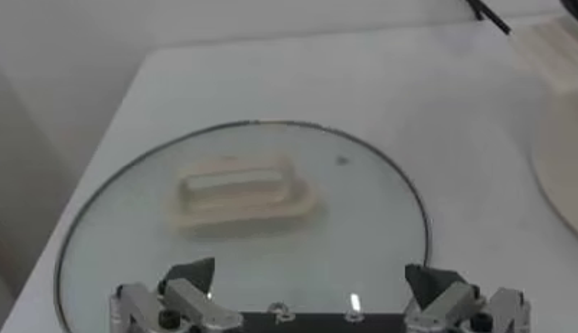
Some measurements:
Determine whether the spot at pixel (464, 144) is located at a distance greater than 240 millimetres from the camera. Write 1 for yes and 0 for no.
1
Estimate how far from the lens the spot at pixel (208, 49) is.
About 623 millimetres.
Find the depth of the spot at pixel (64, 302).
About 333 millimetres.
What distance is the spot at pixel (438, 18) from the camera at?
About 625 millimetres.
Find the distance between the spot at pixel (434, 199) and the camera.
About 390 millimetres.
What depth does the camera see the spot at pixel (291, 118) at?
About 489 millimetres.
